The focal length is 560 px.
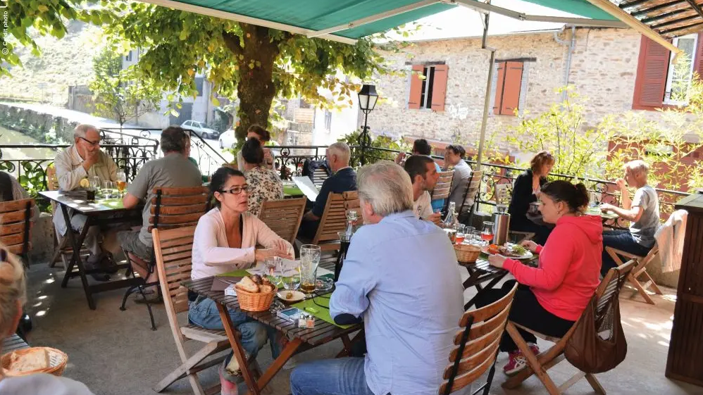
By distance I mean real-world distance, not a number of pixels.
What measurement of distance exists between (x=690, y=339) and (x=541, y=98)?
11694mm

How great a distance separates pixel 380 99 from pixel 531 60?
5.95 meters

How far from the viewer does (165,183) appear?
4.75m

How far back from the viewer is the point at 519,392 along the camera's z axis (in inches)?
147

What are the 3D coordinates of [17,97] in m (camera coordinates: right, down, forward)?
(-18.13, -5.44, 30.81)

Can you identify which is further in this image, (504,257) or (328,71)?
(328,71)

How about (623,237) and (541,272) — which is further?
(623,237)

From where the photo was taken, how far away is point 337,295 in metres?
2.34

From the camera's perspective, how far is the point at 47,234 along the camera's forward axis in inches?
224

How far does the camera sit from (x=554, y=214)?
11.8 feet

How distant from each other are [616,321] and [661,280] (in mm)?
3748

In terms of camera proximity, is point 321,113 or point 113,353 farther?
point 321,113

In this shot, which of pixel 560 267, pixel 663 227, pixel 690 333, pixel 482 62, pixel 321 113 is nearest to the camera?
pixel 560 267

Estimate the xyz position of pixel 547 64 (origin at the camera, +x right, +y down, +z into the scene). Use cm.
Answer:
(503, -341, 1445)

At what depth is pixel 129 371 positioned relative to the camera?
360 cm

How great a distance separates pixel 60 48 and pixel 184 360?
121 feet

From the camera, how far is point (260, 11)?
5.36 m

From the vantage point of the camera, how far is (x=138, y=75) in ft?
30.6

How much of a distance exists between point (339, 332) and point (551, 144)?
26.5 feet

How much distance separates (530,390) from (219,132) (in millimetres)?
30418

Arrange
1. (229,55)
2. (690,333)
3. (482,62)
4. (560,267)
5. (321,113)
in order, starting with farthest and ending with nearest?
(321,113) > (482,62) > (229,55) > (690,333) > (560,267)

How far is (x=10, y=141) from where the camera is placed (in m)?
25.5

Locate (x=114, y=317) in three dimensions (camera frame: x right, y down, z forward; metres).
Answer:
(-1.87, 0.94, 4.46)
